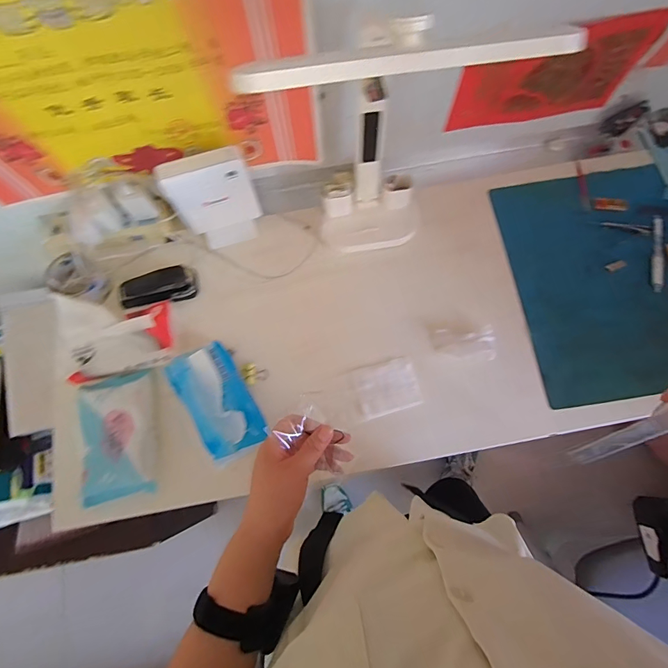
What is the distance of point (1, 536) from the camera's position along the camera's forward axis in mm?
840

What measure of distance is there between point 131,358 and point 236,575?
363mm

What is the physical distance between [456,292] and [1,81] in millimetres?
640

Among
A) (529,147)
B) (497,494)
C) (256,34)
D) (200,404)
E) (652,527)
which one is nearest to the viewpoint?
(652,527)

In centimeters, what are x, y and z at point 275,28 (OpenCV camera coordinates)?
(-6.4, -33.8, 44.4)

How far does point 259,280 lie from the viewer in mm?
654

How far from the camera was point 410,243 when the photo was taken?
0.669 metres

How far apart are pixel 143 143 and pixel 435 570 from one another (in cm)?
61.3

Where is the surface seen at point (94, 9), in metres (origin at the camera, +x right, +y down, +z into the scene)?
(-0.240, -0.325, 0.403)

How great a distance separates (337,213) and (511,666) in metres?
0.595

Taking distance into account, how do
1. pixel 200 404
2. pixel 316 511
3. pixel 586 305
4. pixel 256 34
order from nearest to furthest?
pixel 256 34 < pixel 200 404 < pixel 586 305 < pixel 316 511

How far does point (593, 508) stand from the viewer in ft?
3.461

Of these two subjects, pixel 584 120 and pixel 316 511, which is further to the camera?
pixel 316 511

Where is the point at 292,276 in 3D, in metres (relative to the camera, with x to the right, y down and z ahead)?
(-0.069, -0.095, 0.665)

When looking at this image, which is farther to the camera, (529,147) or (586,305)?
(529,147)

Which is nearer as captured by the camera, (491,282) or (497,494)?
(491,282)

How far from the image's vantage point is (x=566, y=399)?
60.1 centimetres

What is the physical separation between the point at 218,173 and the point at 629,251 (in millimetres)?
658

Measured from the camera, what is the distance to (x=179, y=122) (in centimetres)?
53.9

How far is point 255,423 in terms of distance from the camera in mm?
563

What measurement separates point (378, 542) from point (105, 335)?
46.9 centimetres

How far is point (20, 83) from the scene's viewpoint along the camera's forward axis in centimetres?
45.1

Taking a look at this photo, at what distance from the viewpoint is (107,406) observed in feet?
1.917
